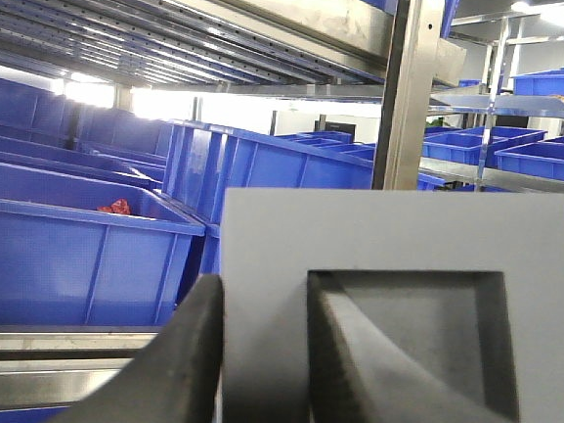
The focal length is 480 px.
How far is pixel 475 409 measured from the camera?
6.8 centimetres

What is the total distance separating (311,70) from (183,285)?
1.881 feet

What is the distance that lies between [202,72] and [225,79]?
0.353 feet

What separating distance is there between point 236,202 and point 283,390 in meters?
0.042

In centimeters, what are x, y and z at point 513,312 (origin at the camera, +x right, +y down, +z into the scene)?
(5.1, 2.2, 11.1)

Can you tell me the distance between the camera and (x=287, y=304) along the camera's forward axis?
0.359 feet

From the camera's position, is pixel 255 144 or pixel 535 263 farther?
pixel 255 144

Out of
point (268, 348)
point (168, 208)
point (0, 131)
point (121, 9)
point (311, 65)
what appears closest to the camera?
point (268, 348)

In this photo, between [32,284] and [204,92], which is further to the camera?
[204,92]

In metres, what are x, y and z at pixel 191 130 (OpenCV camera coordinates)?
(-0.182, -0.162, 0.955)

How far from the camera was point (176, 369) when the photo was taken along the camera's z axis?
0.078 meters

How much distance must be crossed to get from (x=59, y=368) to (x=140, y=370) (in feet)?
1.982

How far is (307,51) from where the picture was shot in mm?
788

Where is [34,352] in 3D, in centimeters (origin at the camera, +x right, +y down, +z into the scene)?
(-31.2, 17.7, 61.6)

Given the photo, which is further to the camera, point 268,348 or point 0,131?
point 0,131

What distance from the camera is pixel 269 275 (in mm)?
109

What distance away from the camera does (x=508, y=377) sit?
0.110 m

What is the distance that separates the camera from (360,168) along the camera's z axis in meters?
0.903

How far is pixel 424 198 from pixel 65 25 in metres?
0.945

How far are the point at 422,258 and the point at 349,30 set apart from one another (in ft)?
2.379

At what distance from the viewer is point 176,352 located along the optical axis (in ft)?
0.270

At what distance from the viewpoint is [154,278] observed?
72.8 centimetres

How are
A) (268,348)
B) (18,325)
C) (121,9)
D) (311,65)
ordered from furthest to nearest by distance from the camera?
(311,65) → (121,9) → (18,325) → (268,348)
